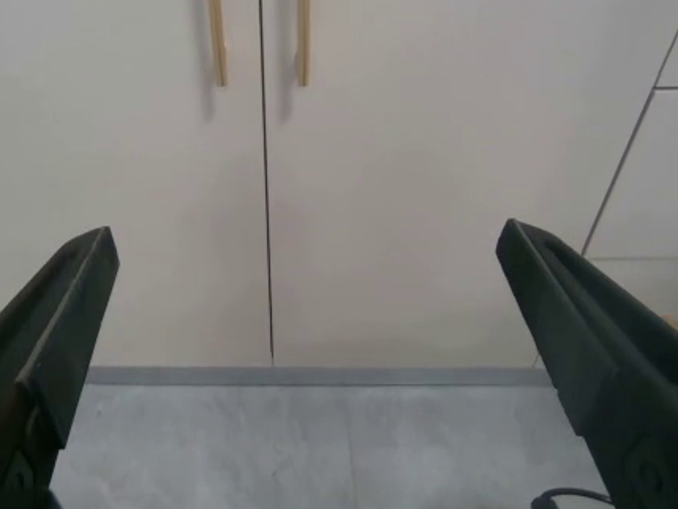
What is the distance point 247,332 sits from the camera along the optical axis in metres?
0.732

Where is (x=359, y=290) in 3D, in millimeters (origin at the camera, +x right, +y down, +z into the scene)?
(25, 49, 700)

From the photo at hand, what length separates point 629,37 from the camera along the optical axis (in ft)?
1.755

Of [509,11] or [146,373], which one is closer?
[509,11]

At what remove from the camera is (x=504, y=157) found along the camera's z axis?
0.601 meters

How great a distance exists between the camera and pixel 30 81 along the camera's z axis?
492 millimetres

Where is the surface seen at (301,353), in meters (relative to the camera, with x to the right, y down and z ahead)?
(-0.059, 0.149, 0.767)

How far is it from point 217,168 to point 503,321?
45.4 cm

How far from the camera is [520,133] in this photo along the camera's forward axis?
0.586m

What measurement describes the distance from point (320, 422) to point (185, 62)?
0.582m

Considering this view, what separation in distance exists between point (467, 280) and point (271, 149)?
1.041 feet

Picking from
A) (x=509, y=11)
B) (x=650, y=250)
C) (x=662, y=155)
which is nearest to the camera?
(x=509, y=11)

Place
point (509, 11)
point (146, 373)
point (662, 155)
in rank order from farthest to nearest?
point (146, 373) → point (662, 155) → point (509, 11)

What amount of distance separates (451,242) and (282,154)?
24.2 centimetres

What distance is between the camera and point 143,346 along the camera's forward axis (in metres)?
0.729

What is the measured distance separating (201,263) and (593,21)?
0.493 m

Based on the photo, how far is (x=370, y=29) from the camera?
50.3 cm

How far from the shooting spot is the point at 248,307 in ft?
2.305

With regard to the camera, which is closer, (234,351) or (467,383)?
(234,351)

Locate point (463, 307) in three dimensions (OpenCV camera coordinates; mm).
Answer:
(168, 74, 736)

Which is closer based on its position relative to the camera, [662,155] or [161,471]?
[662,155]

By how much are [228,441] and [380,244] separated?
1.321 feet

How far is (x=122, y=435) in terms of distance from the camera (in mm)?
781
